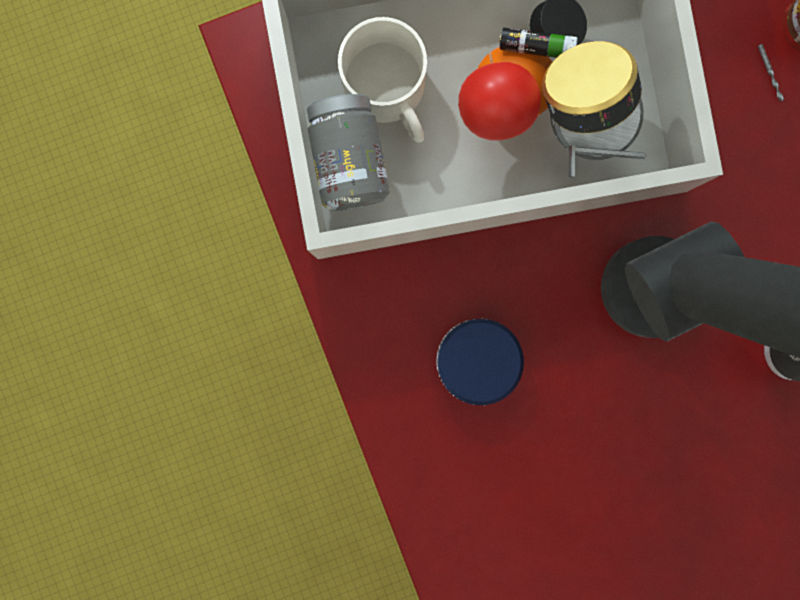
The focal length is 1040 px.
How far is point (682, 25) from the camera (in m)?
0.942
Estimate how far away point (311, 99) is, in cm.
105.8
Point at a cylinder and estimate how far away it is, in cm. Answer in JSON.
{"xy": [560, 19], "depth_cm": 99.0}
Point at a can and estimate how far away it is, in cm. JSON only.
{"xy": [592, 87], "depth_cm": 91.6}
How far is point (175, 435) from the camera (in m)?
1.950
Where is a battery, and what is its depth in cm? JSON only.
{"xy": [535, 42], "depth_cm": 96.5}
